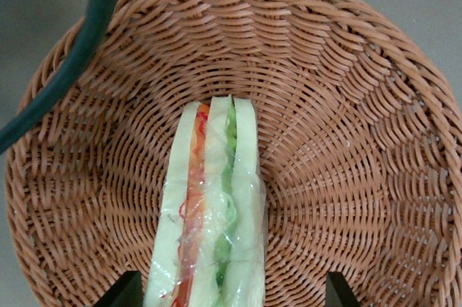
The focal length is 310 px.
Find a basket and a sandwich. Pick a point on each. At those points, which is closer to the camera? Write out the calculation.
Basket: pixel (378, 140), depth: about 20.9 cm
Sandwich: pixel (211, 245), depth: about 14.3 cm
Comparison: 14.3 < 20.9
Closer to the camera: sandwich
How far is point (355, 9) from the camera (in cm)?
16.1
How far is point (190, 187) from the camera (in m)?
0.158
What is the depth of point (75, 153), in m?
0.218
